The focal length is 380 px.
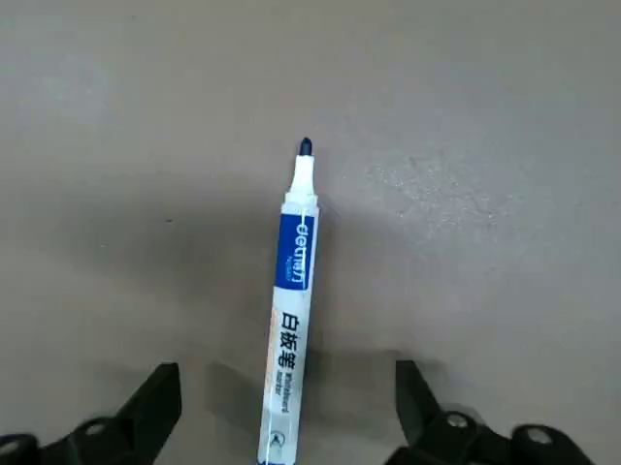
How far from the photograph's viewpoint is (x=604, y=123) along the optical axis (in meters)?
0.144

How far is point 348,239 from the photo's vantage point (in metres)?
0.152

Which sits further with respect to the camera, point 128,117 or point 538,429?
point 128,117

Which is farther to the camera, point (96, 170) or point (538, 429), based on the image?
point (96, 170)

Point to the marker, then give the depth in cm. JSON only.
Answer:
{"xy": [291, 301], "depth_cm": 14.3}

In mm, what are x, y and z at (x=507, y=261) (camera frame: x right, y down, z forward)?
(78, 11, 148)

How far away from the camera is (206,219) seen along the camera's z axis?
156 millimetres

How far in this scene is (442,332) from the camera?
15.1 cm

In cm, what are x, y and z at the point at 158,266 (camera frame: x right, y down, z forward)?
(-6.4, 1.4, 15.8)

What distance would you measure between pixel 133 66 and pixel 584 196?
190 millimetres

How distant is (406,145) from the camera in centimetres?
14.9

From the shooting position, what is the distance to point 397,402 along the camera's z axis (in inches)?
5.32

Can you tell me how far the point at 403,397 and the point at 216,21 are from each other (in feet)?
0.527

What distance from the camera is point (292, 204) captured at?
5.55 inches

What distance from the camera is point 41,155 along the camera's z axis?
0.160 m

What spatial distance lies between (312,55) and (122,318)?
13.5cm

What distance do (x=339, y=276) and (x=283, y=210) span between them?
1.40 inches
